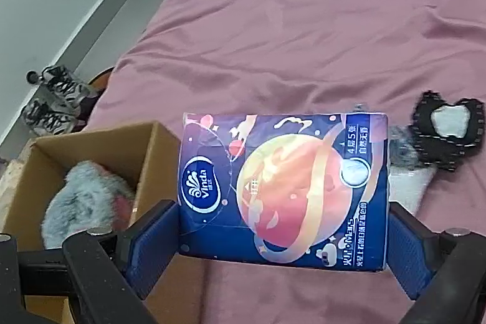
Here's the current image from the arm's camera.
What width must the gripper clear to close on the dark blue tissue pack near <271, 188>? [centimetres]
Around 4.2 centimeters across.
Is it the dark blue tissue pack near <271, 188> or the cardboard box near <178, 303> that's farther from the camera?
It would be the cardboard box.
